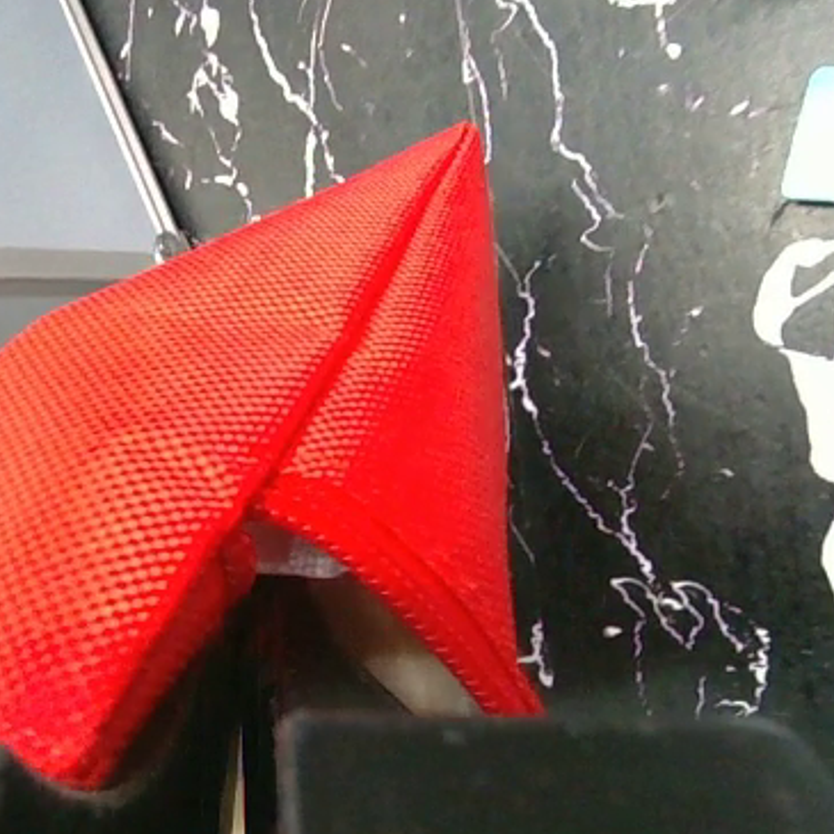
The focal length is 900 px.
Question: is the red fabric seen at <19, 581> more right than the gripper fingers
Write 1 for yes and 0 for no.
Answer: 0

